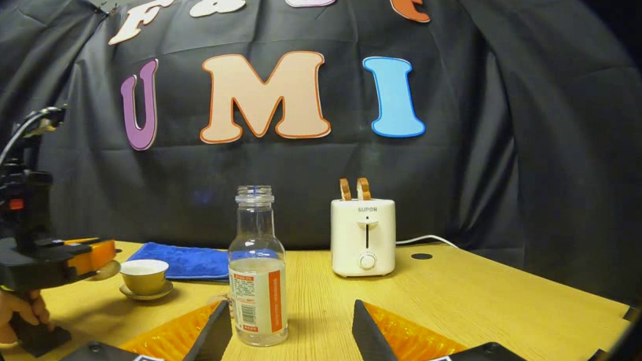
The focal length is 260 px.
**Question:** How far away from the viewer does pixel <449, 285> sit (cm)? Tell me briefly.
**Answer:** Somewhere near 35.6 cm.

**Question:** depth of pixel <241, 332>
Answer in cm. Tell me briefly.
**Answer:** Looks like 20.7 cm.

**Question:** Work out whether pixel <259, 270> or pixel <163, 236> is the more distant one. Tell me briefly.
**Answer:** Pixel <163, 236>, I'd say.

**Question:** Does pixel <166, 289> sit beyond the 50 cm mark from the camera?
**Answer:** No.

